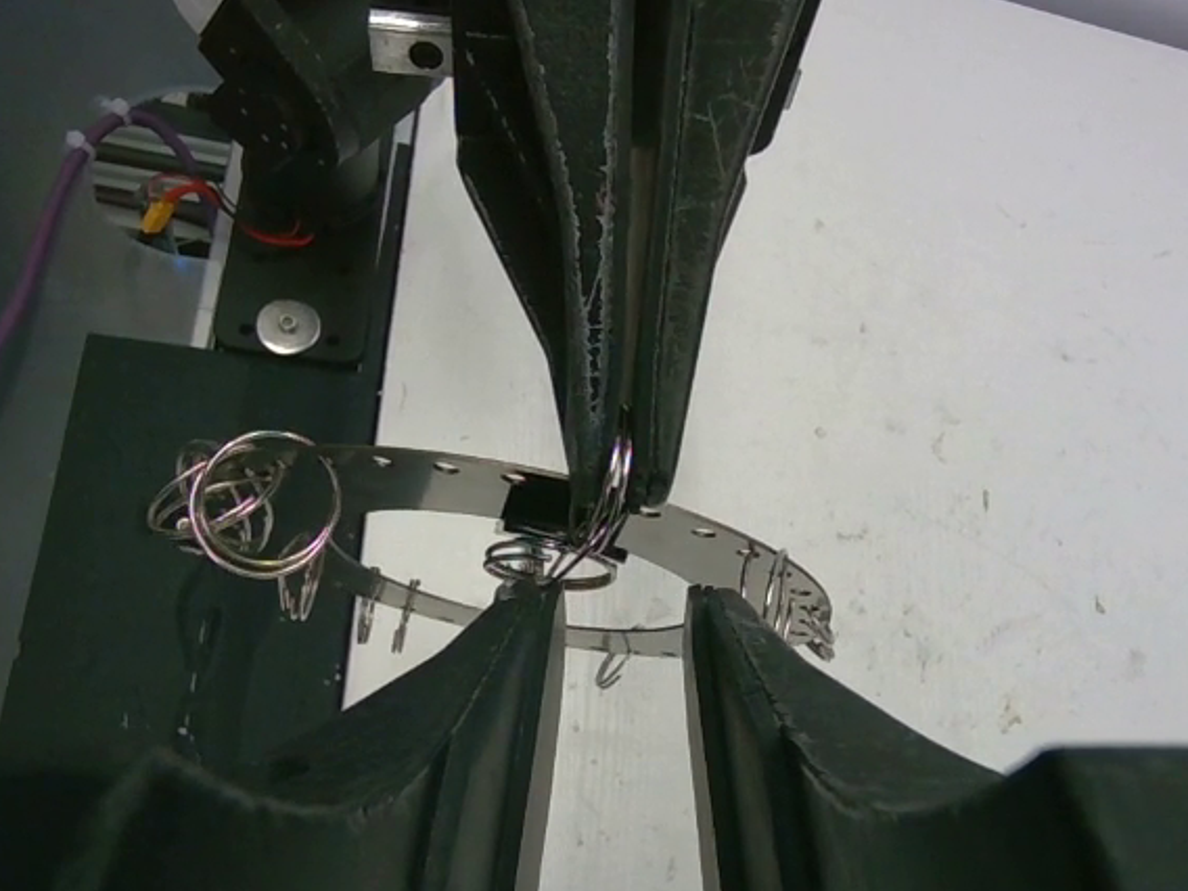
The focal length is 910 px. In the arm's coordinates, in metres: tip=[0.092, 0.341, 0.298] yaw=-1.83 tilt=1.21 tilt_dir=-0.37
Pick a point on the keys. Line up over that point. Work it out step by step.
Keys: pixel (605, 519)
Going straight down, the gripper lands at: (462, 730)
Offset right in the picture ≈ -0.006 m (measured in the arm's xy plane; from this camera angle, the point appears right of the landing spot)
Offset up in the picture ≈ 0.009 m
Picture right, in the arm's axes = (cos(yaw), sin(yaw)) = (cos(-1.83), sin(-1.83)) = (-0.256, -0.967)
Picture up, in the arm's axes = (-sin(yaw), cos(yaw)) = (0.967, -0.256)
Move = offset right · picture right + offset up · picture up = -0.006 · (-0.256, -0.967) + 0.009 · (0.967, -0.256) = (0.010, 0.003) m
Goal = tip + move = (0.092, 0.341) + (0.010, 0.003) = (0.102, 0.344) m
Length of the move = √(0.010² + 0.003²) = 0.010 m
Lined up to begin with (within 0.02 m)? 0.010 < 0.02, so yes
